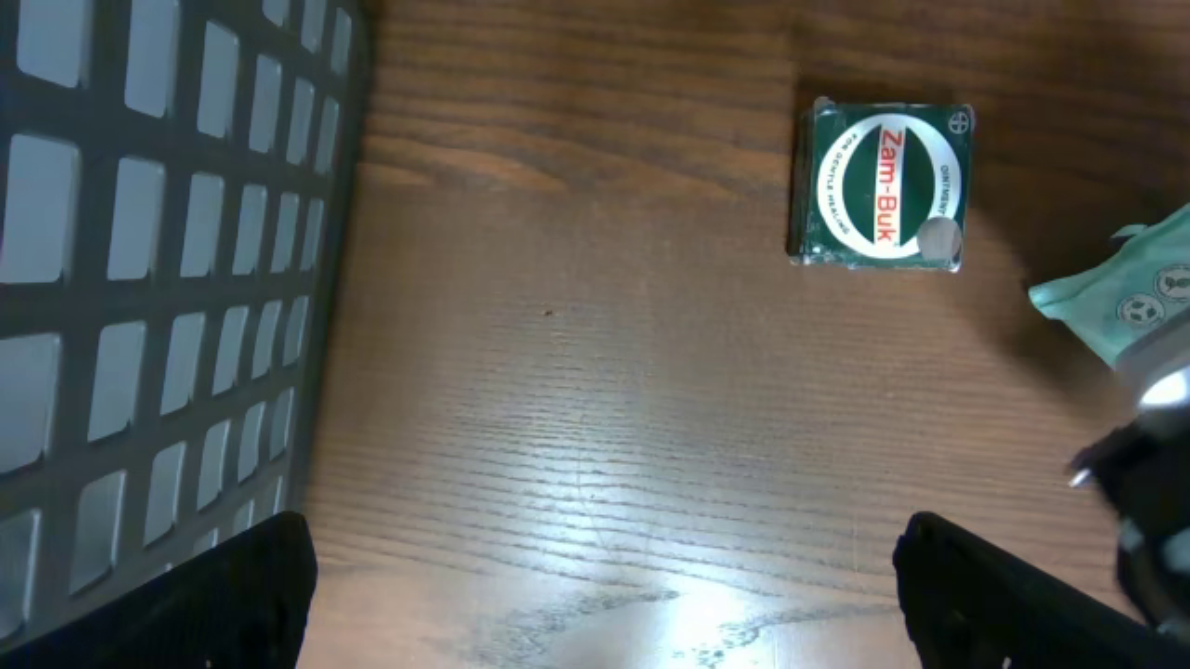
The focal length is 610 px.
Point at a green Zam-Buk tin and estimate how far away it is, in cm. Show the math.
Pixel: (882, 175)
Edges: (795, 180), (967, 189)
Apparent size = sqrt((967 - 795)**2 + (189 - 180)**2) = 172 px
Real size ~ 6.5 cm
Depth = focal length * real size / apparent size = 610 * 6.5 / 172 = 23.1 cm
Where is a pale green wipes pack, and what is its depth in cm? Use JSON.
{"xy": [1125, 296], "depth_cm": 22.6}
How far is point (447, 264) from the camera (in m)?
0.27
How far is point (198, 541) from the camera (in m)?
0.20
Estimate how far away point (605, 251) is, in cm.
26.6
